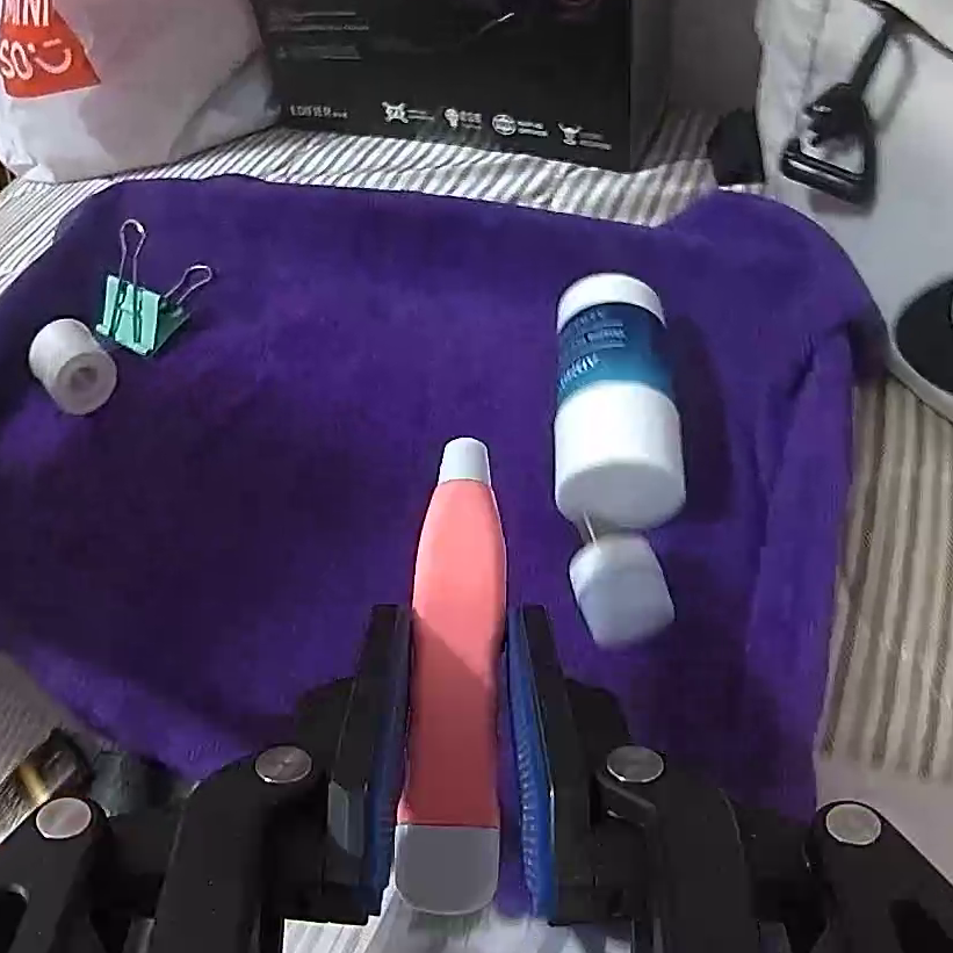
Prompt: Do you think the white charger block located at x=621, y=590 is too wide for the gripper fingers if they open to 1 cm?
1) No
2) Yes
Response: 2

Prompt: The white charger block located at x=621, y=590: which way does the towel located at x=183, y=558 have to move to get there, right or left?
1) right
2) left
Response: 1

